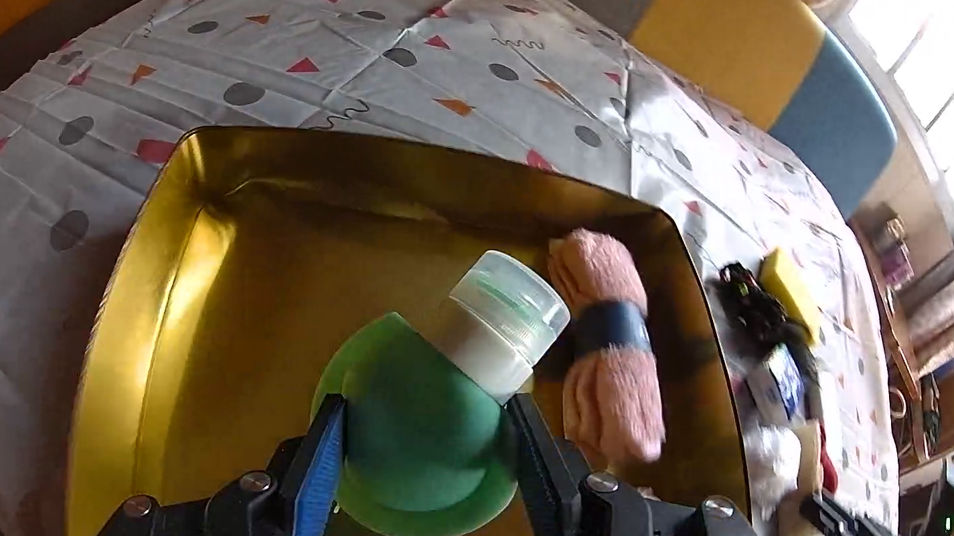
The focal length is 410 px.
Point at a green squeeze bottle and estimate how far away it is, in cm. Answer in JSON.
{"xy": [430, 437], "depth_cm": 10.4}
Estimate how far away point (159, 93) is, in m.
0.234
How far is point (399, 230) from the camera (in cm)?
22.1
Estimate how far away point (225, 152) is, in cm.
17.7
